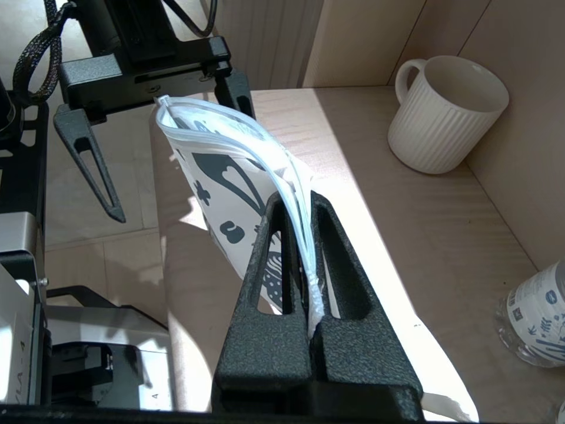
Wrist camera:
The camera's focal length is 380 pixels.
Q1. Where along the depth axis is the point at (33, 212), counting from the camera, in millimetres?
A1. 431 millimeters.

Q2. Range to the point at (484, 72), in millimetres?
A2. 403 millimeters.

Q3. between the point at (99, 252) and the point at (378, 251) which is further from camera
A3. The point at (99, 252).

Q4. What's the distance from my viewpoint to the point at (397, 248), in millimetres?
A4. 375 millimeters.

